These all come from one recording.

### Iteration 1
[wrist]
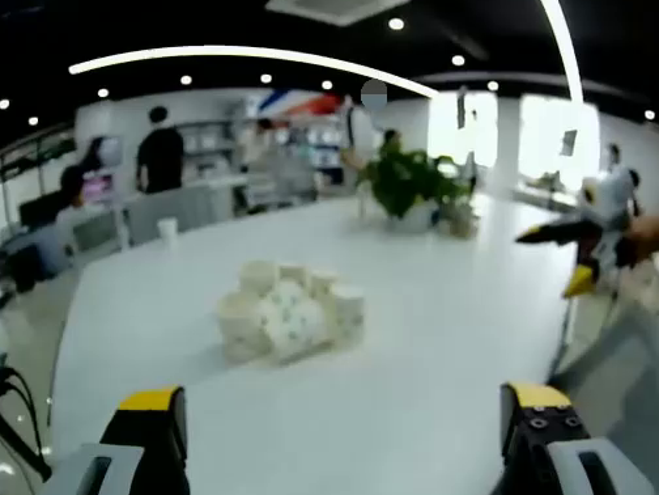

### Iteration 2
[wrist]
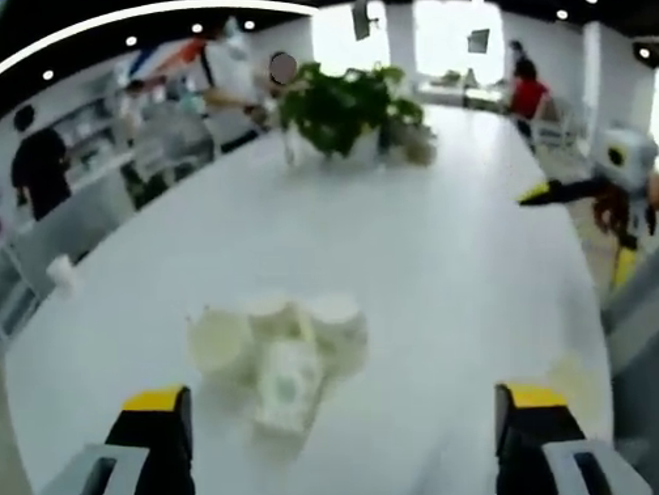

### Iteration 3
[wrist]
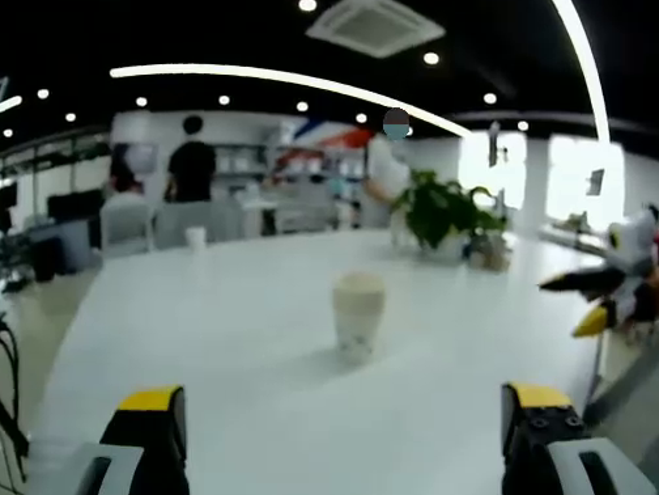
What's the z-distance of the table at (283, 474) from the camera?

Approximately 0.18 m

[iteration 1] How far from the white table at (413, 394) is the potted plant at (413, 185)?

Approximately 0.67 m

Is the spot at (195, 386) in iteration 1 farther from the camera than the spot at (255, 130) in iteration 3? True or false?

False

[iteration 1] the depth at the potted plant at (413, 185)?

Approximately 0.83 m

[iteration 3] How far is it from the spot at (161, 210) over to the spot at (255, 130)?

Approximately 4.46 m

